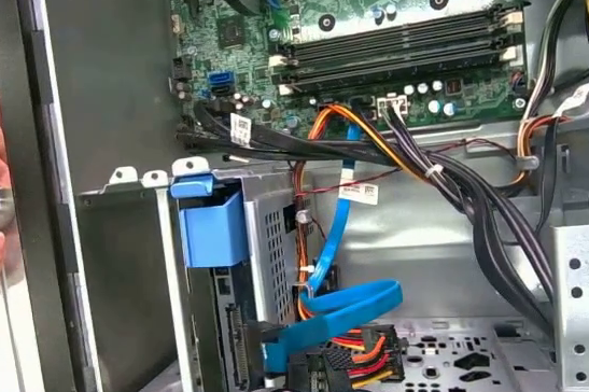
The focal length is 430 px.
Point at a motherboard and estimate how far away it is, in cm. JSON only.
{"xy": [289, 27], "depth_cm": 30.8}
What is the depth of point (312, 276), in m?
0.261
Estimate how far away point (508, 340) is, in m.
0.284
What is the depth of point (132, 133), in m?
0.264
